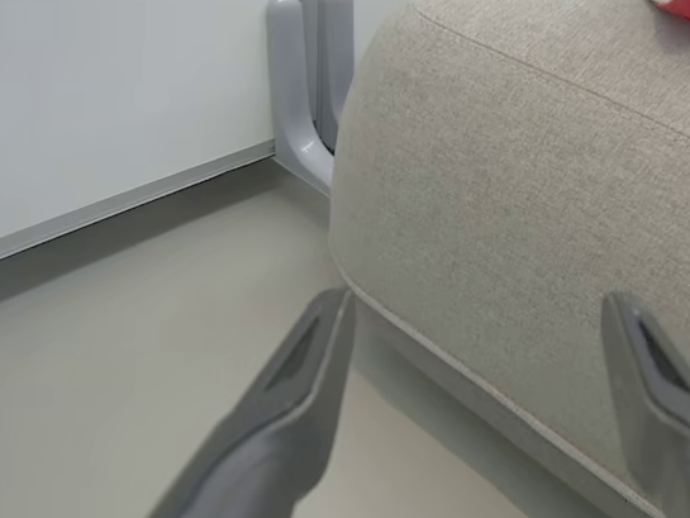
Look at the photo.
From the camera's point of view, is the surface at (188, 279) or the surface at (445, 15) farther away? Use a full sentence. Of the surface at (445, 15) and the surface at (188, 279), the camera is farther from the surface at (188, 279).
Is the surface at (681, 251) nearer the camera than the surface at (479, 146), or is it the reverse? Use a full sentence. For the surface at (681, 251) versus the surface at (479, 146), closer to the camera is the surface at (681, 251).
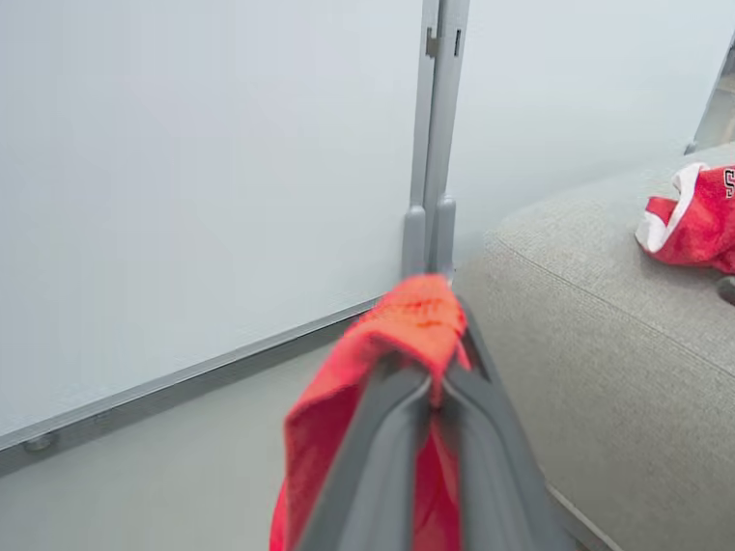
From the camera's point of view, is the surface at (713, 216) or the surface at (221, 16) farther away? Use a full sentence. Of the surface at (221, 16) and the surface at (713, 216), the camera is farther from the surface at (221, 16).
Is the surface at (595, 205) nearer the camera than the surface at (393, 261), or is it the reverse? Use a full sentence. For the surface at (595, 205) versus the surface at (393, 261), closer to the camera is the surface at (595, 205).
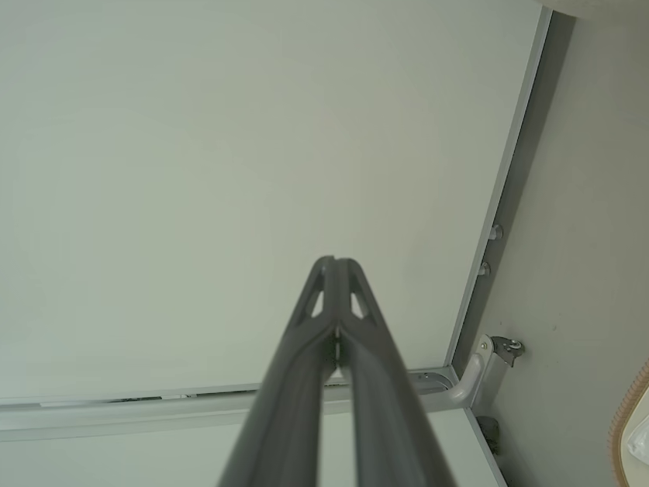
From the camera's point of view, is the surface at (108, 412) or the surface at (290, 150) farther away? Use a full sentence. Of the surface at (290, 150) and the surface at (108, 412), the camera is farther from the surface at (108, 412).
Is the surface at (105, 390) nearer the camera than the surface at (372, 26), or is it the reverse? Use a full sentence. For the surface at (105, 390) versus the surface at (372, 26), closer to the camera is the surface at (372, 26).
